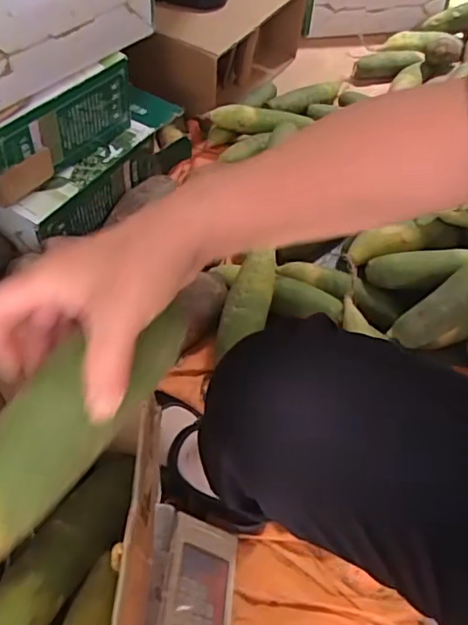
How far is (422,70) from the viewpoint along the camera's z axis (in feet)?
4.033

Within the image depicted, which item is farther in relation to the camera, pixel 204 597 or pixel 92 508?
pixel 204 597

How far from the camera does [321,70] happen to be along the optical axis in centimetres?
131.2

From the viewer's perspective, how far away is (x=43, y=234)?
827mm

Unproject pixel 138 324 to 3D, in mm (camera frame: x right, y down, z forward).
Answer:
(-50, 5, 290)

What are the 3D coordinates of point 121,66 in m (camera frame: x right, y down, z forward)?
(-0.174, -0.381, 0.811)

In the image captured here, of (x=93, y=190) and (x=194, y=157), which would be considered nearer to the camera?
(x=93, y=190)

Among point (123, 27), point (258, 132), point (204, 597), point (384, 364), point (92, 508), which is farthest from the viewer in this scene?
point (258, 132)

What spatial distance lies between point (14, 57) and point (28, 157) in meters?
0.146

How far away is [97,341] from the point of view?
28.4 cm

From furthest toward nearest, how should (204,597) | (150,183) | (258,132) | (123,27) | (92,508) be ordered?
(258,132)
(150,183)
(123,27)
(204,597)
(92,508)

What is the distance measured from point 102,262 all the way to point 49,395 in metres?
0.072

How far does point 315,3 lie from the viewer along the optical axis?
127.0 cm

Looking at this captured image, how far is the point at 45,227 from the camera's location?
824 mm

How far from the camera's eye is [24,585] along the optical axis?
0.450 m

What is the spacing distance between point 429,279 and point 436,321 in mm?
80

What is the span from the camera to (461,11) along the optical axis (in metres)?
1.281

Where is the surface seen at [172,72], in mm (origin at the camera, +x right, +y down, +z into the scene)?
(-124, -489, 1069)

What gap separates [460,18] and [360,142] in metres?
1.248

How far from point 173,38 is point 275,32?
0.281 m

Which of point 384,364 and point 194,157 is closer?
point 384,364

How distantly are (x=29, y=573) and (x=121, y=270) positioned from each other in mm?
296

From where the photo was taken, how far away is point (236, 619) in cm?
65.2
